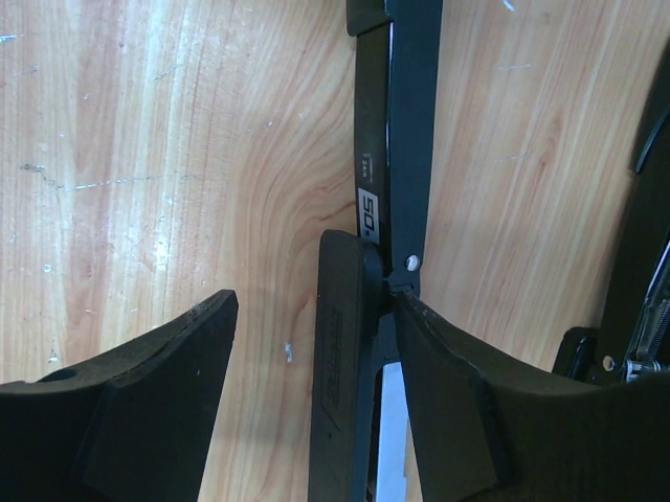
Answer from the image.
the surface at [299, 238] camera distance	16.8 cm
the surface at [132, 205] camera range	15.9 cm
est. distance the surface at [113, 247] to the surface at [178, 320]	7.0 cm
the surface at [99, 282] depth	16.5 cm
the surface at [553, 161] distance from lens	17.0 cm
